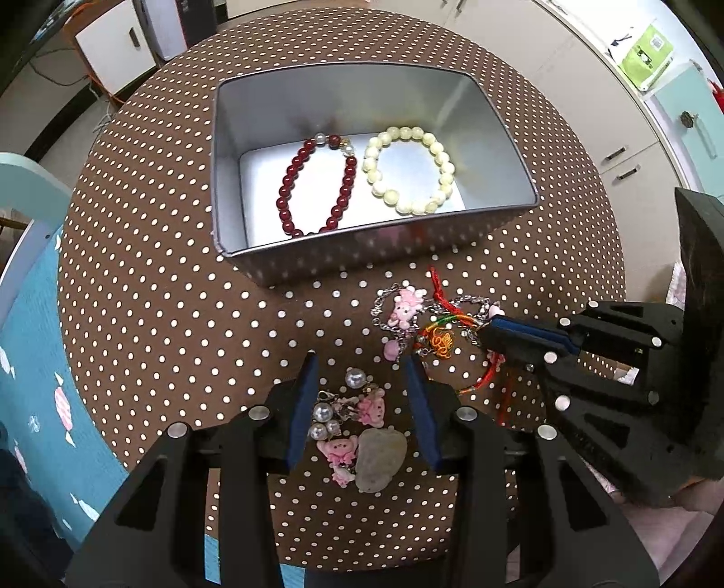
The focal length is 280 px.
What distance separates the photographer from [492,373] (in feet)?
0.552

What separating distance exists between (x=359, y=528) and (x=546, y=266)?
0.790 ft

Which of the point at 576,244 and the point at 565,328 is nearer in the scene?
the point at 565,328

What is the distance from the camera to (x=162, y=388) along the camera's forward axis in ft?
0.420

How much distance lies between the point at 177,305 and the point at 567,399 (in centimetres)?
20.7

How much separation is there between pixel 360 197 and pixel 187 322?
0.431 ft

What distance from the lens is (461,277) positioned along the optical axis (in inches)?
6.79

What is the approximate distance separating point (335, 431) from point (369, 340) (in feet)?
0.186

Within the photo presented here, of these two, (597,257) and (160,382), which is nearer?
(160,382)

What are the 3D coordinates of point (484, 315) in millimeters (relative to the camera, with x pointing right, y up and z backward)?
(81, -15, -172)

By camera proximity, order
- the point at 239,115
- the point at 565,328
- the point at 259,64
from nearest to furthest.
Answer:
the point at 565,328 → the point at 239,115 → the point at 259,64

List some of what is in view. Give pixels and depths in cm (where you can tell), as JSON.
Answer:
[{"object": "pale blue chair", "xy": [40, 238]}, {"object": "dark red bead bracelet", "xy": [317, 186]}, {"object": "silver tin", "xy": [362, 253]}, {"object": "cream bead bracelet", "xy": [407, 170]}, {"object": "orange charm", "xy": [441, 337], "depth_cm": 16.4}]

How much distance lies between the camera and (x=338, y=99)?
0.485 ft

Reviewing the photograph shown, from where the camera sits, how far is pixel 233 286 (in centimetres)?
14.6

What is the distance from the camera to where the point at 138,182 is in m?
0.139

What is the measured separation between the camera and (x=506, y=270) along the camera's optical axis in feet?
0.594

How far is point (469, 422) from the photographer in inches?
2.67

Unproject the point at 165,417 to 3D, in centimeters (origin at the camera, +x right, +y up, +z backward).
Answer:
(-12.0, -7.6, -12.6)
